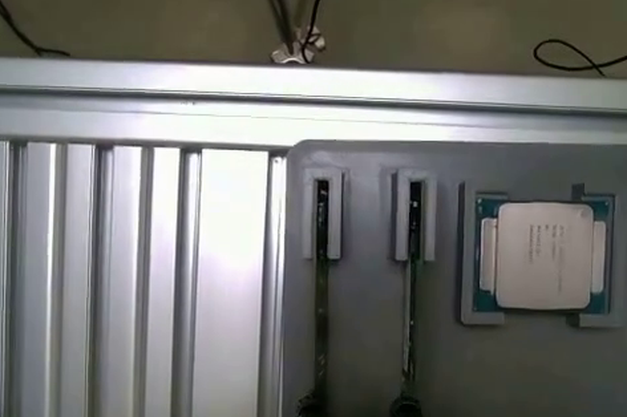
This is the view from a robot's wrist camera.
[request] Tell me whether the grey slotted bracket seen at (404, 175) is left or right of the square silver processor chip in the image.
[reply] left
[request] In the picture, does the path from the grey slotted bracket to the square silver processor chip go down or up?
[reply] down
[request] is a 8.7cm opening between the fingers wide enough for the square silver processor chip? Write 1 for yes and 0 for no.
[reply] 1
